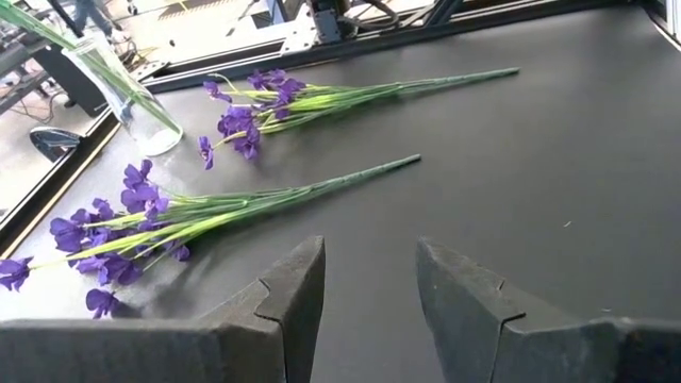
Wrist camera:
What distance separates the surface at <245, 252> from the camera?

Close to 30.1cm.

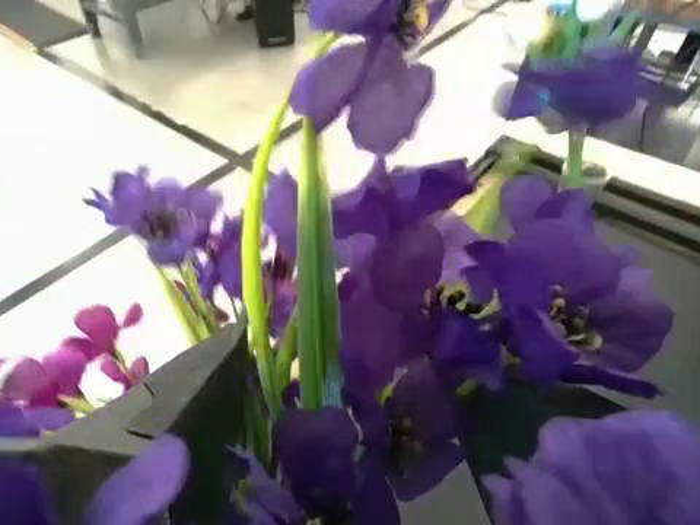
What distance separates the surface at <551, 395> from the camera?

Close to 7.4cm.

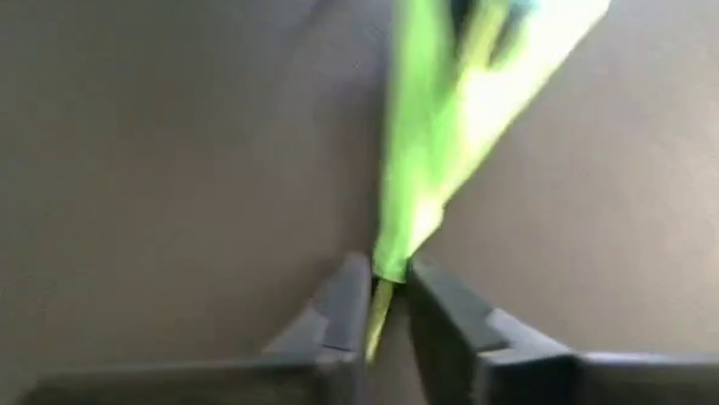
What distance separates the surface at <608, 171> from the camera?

Close to 9.9cm.

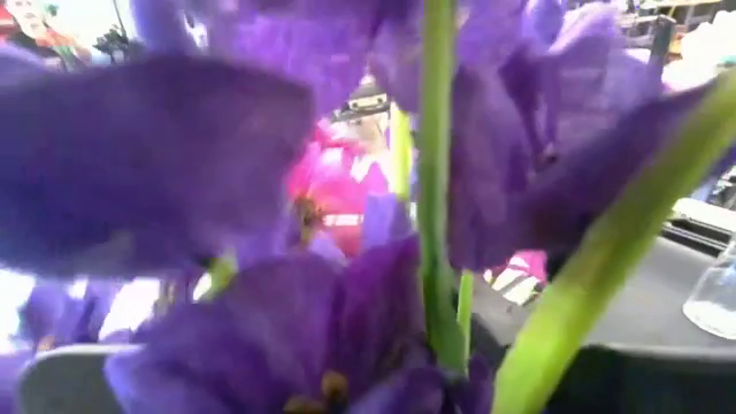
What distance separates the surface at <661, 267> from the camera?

Close to 52.3cm.

